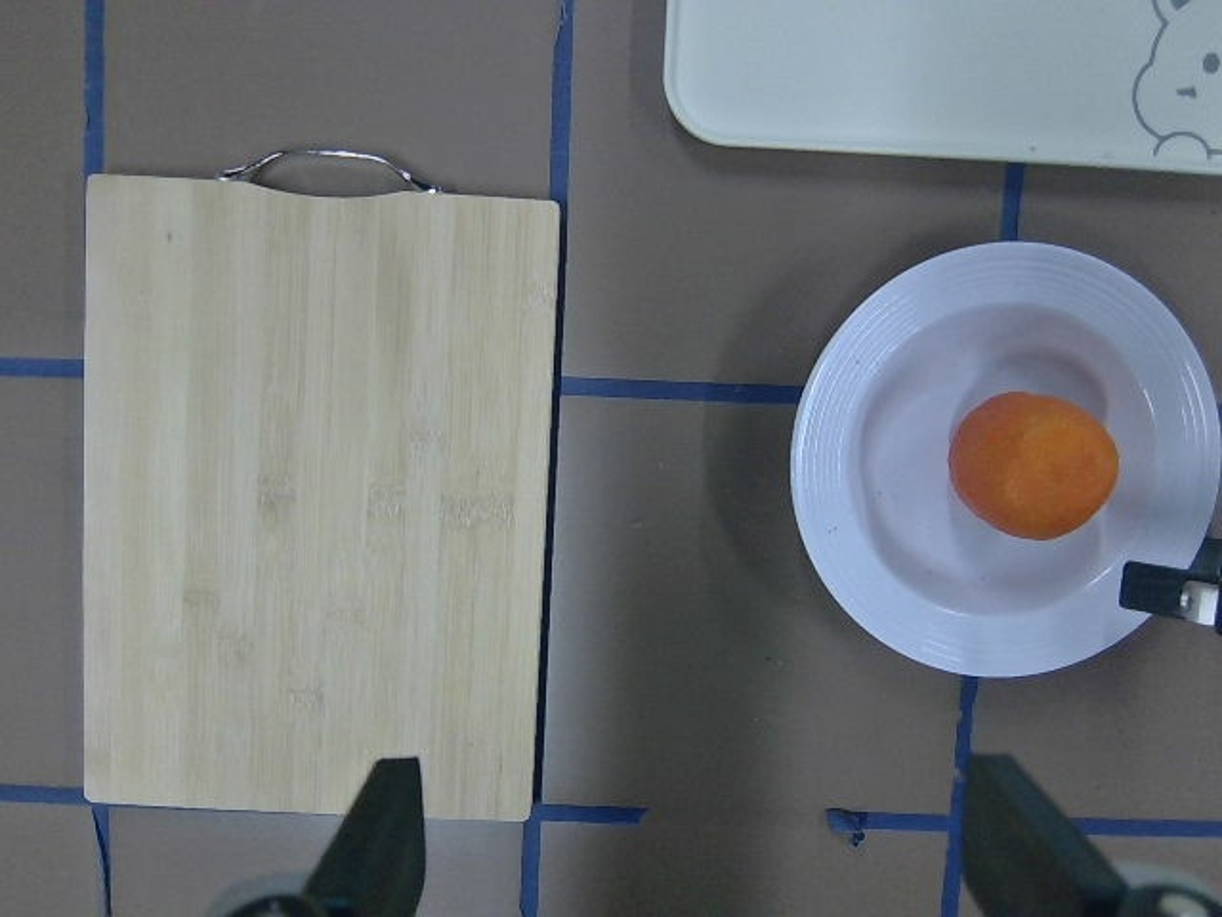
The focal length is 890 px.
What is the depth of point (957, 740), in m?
0.498
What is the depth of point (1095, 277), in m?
0.441
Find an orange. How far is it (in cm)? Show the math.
Pixel: (1033, 459)
Edges: (1000, 527), (1064, 399)
Size in the image = sqrt((1064 - 1000)**2 + (527 - 399)**2) = 143 px
Physical size ~ 6.8 cm
Distance = focal length * physical size / size in the image = 890 * 6.8 / 143 = 42.3 cm
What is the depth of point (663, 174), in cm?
46.4
